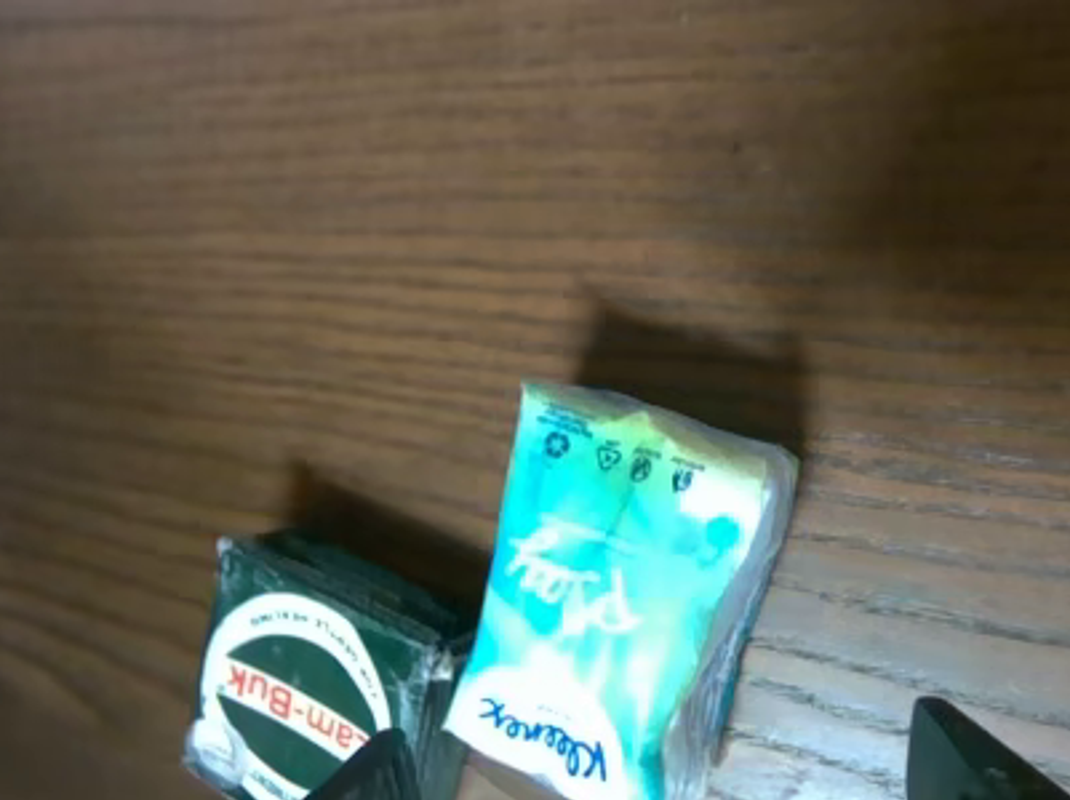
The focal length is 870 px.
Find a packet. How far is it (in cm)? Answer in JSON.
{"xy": [644, 508], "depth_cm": 14.9}
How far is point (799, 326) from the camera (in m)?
0.167
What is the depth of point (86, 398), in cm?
24.4
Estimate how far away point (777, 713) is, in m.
0.177
